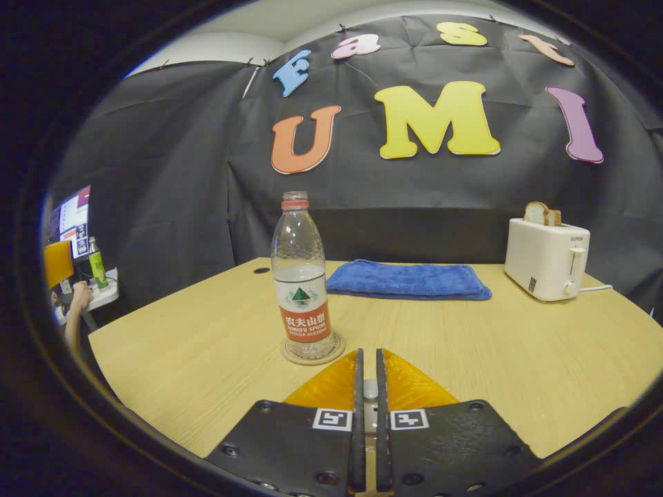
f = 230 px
- Tell me whether the point at (x=297, y=188) is closer to the camera than the toaster seen at (x=546, y=259). Reply YES or NO.
- NO
- Tell me whether the bottle seen at (x=302, y=290) is closer to the camera than the point at (x=371, y=132). Reply YES or NO.
- YES
- Tell me whether the point at (x=523, y=368) is closer to the camera than the point at (x=259, y=313). Reply YES or NO.
- YES
- Tell me whether the point at (x=455, y=118) is closer to the camera than the point at (x=541, y=204). Reply YES or NO.
- NO
- What's the distance from my viewpoint to the point at (x=492, y=278), in millimeters?
- approx. 460 millimetres
- The toaster seen at (x=546, y=259) is how far from the point at (x=259, y=313), in millimeters?
- approx. 575 millimetres
